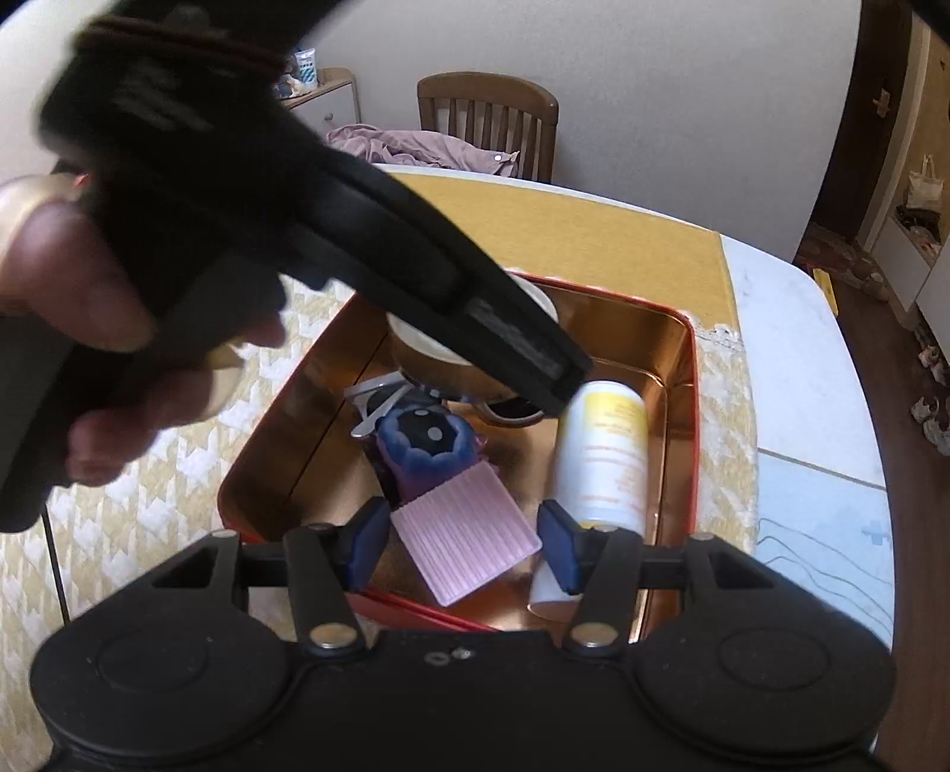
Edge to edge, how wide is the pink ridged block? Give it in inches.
roughly 1.5 in
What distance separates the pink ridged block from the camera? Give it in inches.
roughly 5.6 in
